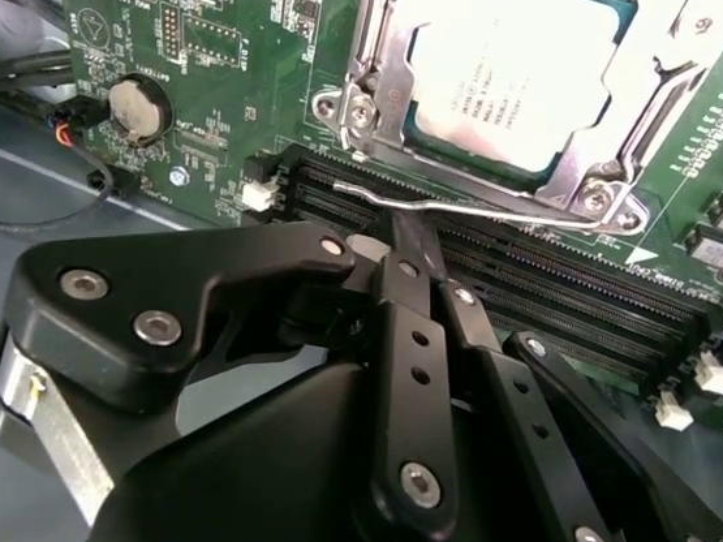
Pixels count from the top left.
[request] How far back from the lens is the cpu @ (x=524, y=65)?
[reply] The depth is 12.4 cm.
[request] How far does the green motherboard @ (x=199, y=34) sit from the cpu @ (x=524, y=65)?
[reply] About 9.9 cm.
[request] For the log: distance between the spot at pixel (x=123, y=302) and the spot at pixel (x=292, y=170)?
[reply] About 9.6 cm.
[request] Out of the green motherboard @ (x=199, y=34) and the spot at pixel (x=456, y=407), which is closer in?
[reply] That would be the spot at pixel (x=456, y=407).
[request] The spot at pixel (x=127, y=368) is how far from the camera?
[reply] 6.7 cm, roughly.
